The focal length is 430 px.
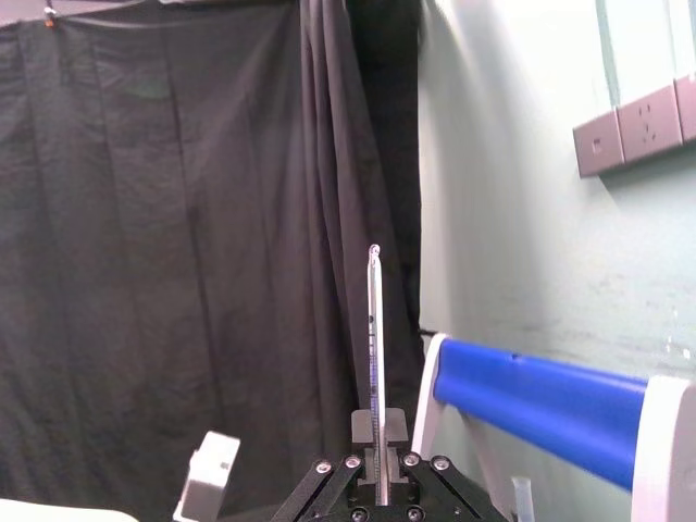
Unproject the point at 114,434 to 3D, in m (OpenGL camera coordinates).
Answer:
(-0.629, -0.441, -1.123)

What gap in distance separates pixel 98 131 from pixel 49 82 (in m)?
0.191

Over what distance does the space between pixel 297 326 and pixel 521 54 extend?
31.84 inches

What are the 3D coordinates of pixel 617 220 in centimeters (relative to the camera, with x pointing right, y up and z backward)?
(43.6, 7.9, -69.9)

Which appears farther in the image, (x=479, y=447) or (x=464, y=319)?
(x=464, y=319)

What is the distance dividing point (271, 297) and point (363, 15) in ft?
2.634

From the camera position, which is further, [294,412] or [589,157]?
[294,412]

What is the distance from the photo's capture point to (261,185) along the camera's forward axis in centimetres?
116.4

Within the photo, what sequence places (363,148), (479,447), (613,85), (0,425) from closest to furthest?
1. (479,447)
2. (613,85)
3. (363,148)
4. (0,425)

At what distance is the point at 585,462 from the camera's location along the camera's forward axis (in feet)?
0.976

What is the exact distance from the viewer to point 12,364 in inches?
43.93

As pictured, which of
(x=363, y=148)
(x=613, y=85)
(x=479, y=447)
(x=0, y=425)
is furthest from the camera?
(x=0, y=425)

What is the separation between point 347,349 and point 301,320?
183 mm

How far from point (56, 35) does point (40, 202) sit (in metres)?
0.455

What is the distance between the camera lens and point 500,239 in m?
0.998

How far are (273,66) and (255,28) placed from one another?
120 millimetres

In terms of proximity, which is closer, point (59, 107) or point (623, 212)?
point (623, 212)

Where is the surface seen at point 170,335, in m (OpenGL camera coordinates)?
(-0.486, -0.180, -1.138)

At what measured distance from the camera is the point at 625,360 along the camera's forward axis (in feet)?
2.321

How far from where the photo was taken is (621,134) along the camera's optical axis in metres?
0.634

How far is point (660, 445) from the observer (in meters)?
0.246

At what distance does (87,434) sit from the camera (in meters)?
1.120

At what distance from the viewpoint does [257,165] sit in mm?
1163
